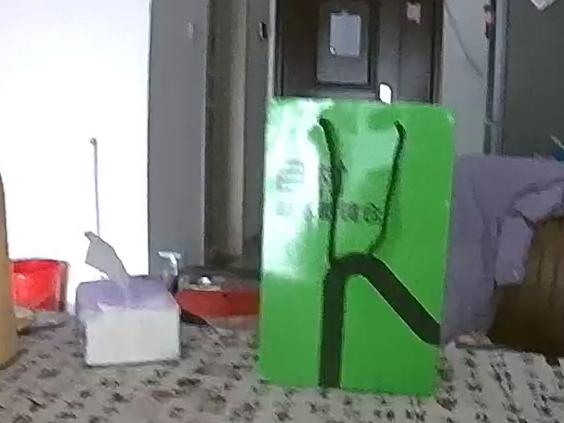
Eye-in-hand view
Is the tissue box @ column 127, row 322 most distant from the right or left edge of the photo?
right
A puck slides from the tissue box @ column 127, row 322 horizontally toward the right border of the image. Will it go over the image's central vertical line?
yes
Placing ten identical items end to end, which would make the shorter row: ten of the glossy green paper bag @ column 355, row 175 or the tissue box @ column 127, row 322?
the tissue box
